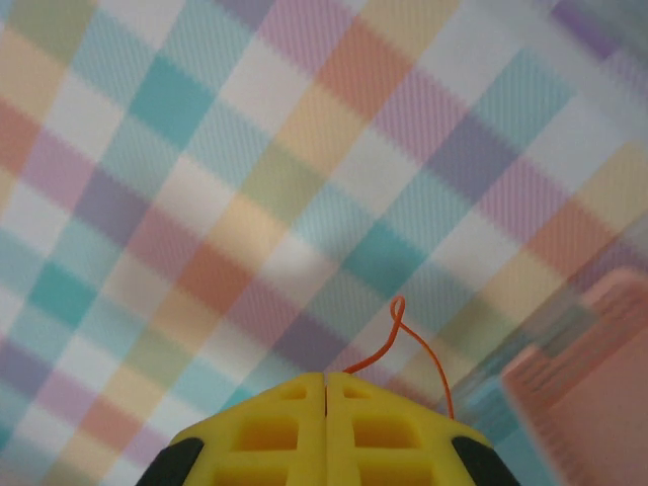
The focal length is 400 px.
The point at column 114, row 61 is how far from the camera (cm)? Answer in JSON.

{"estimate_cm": 50.2}

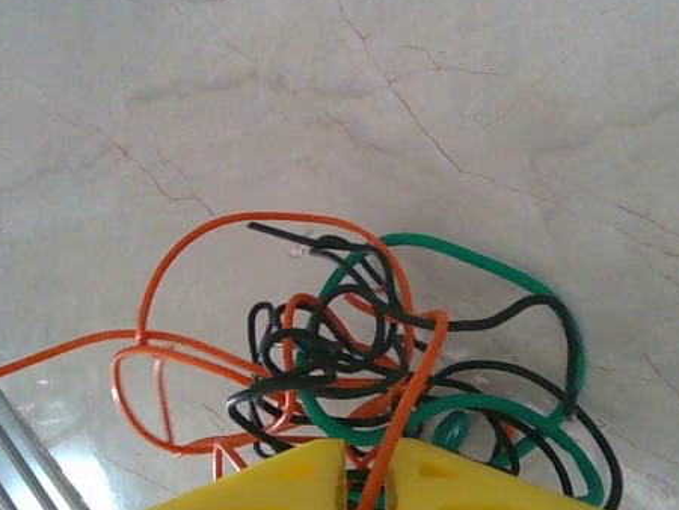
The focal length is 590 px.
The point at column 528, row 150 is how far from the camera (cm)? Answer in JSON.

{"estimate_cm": 13.1}

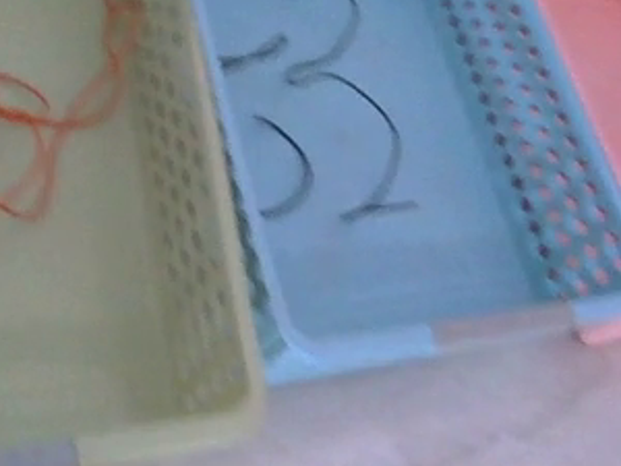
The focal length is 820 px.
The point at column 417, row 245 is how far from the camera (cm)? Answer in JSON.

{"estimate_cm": 44.6}

